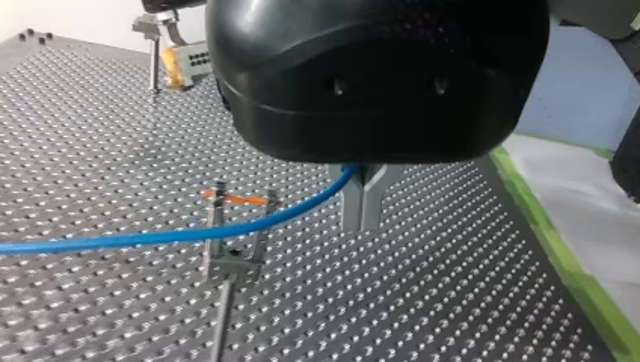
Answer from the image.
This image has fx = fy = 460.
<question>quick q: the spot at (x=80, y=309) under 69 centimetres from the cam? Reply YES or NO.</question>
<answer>YES</answer>
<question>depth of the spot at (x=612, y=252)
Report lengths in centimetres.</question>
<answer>Somewhere near 62.3 centimetres.</answer>
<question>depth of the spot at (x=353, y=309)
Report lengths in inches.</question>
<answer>It's 16.3 inches away.</answer>
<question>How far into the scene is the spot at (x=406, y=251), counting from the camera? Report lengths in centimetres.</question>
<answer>Its depth is about 50.7 centimetres.</answer>
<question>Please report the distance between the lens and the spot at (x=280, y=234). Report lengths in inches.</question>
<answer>Estimated at 19.0 inches.</answer>
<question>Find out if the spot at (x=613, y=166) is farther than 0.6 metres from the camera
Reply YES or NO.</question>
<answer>YES</answer>
